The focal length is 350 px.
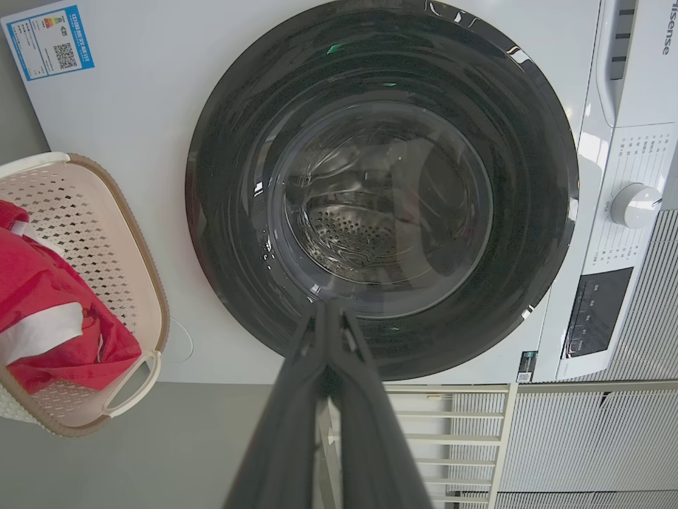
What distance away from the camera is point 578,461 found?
1.550m

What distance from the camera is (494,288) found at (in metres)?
0.433

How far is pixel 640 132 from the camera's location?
36.3 centimetres

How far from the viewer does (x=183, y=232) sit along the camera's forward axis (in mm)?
460

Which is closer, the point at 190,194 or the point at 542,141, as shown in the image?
the point at 542,141

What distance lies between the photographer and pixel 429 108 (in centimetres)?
37.0

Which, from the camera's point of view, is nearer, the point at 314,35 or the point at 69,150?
the point at 314,35

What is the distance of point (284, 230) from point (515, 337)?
1.162ft

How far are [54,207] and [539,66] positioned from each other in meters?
0.563

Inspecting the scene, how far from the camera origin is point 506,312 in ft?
1.427

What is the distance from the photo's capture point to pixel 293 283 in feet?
1.534

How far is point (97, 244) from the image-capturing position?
0.425m

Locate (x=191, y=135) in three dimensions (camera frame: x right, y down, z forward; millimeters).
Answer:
(-173, -139, 393)

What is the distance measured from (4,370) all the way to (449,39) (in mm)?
473

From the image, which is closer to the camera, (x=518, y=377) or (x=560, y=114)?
(x=560, y=114)

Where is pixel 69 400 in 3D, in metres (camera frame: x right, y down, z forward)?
(-0.285, 0.154, 0.354)

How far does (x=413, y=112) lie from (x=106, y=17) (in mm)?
341
